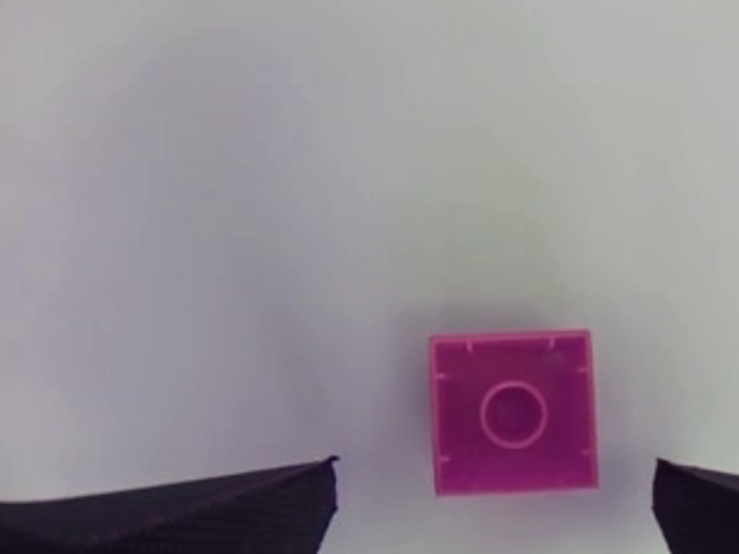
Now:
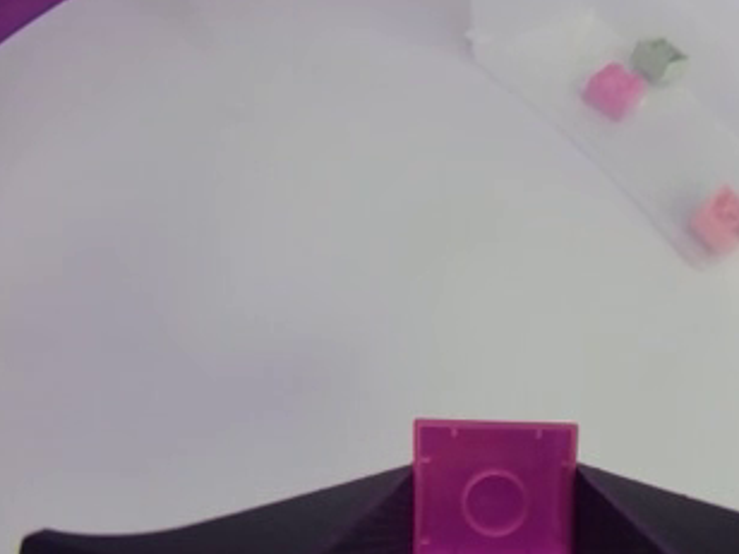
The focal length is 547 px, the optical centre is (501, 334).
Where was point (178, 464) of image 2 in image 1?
[144, 179]
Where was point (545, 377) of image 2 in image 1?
[735, 39]
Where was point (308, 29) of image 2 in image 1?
out of view
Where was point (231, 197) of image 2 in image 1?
out of view
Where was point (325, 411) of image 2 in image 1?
[380, 67]
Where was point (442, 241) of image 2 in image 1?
out of view
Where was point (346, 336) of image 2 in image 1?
out of view
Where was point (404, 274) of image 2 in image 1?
out of view
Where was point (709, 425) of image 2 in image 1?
out of view
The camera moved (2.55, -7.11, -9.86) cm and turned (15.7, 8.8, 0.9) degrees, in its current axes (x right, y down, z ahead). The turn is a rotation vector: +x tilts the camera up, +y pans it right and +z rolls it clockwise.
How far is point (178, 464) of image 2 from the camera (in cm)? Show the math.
In image 1: (144, 179)
Lens distortion: too large to triangulate
Depth ~ 22.3 cm
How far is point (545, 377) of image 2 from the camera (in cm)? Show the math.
In image 1: (735, 39)
Lens distortion: too large to triangulate
Depth ~ 26.8 cm
